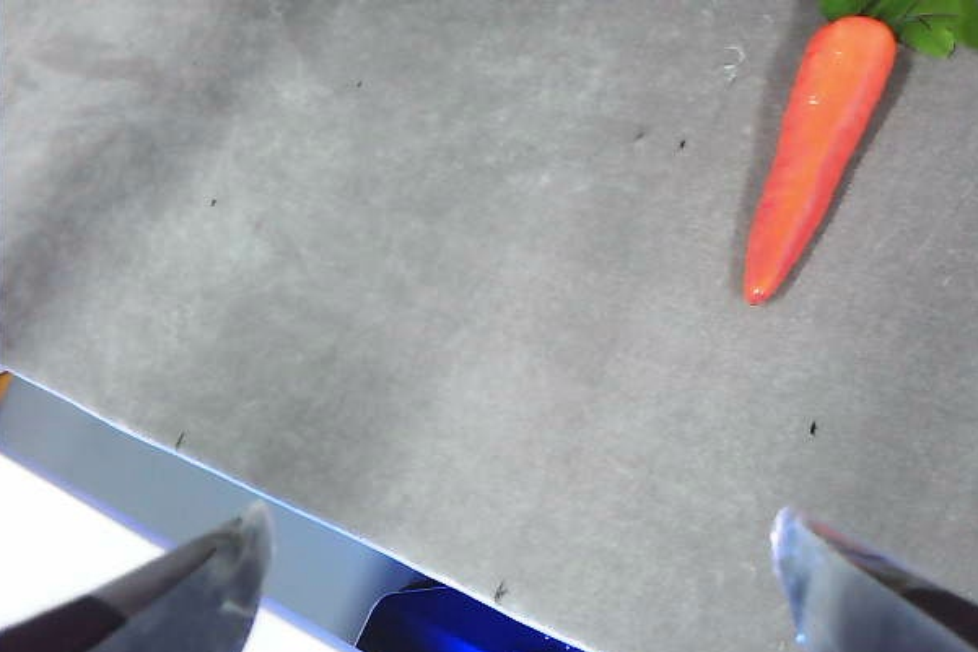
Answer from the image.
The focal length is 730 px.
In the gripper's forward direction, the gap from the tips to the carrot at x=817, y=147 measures 9.5 inches.
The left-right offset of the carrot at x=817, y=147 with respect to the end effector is 5.3 inches right.
